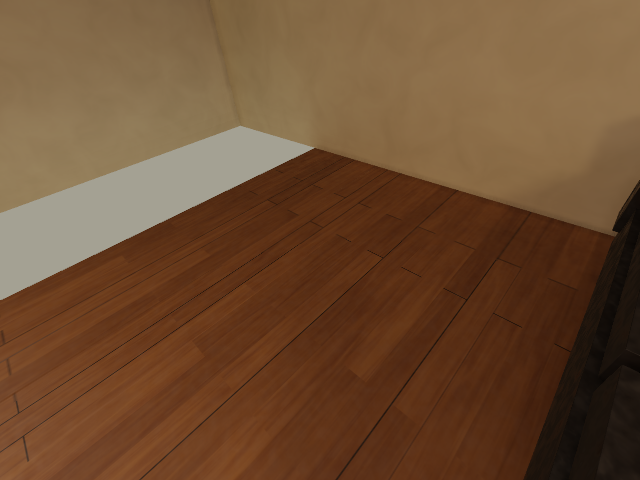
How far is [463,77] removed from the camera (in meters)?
1.99

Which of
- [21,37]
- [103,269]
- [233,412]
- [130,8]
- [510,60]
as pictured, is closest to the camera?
[233,412]

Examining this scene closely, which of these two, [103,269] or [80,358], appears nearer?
[80,358]

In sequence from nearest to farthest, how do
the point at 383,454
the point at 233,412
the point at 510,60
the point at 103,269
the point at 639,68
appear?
1. the point at 383,454
2. the point at 233,412
3. the point at 639,68
4. the point at 510,60
5. the point at 103,269

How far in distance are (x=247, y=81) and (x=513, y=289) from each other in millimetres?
3470

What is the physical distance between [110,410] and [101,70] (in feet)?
10.18

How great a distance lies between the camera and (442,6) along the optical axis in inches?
73.80

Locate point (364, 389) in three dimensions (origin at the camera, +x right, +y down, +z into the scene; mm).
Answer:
(187, 627, 1272)

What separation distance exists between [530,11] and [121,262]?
112.84 inches

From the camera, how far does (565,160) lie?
6.013 feet

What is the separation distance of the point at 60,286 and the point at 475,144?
9.621ft

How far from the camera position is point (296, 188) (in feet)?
8.76

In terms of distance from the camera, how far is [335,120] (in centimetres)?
294.3

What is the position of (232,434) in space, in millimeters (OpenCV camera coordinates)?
(-341, 758, 1183)

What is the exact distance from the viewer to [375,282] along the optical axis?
1732 mm

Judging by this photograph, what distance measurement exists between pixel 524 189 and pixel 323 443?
78.93 inches

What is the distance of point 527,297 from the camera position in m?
1.56

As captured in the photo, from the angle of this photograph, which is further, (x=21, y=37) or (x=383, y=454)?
(x=21, y=37)

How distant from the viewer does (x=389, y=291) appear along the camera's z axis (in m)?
1.67

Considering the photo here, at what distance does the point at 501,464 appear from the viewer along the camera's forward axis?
40.84 inches

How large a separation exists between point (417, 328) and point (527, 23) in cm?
173.9

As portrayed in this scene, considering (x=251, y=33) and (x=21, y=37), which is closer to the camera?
(x=21, y=37)

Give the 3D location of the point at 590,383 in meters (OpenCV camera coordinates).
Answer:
(0.715, 0.379, 0.802)
